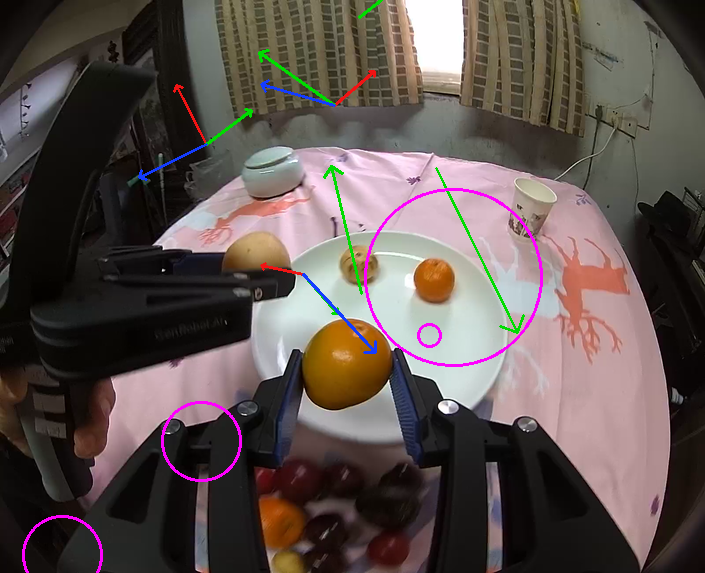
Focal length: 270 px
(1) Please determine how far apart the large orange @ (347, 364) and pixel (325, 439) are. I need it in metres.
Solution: 0.150
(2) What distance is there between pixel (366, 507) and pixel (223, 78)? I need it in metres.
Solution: 1.695
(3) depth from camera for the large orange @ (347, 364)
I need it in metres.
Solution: 0.100
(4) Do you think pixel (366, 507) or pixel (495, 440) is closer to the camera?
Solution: pixel (495, 440)
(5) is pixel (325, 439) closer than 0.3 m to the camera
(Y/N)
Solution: Y
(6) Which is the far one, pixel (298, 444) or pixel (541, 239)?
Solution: pixel (541, 239)
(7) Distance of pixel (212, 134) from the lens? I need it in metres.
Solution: 1.313
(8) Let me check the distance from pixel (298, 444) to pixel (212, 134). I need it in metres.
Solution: 1.738
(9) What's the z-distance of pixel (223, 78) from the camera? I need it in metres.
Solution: 1.010
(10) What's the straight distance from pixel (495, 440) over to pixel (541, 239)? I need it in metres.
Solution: 0.406
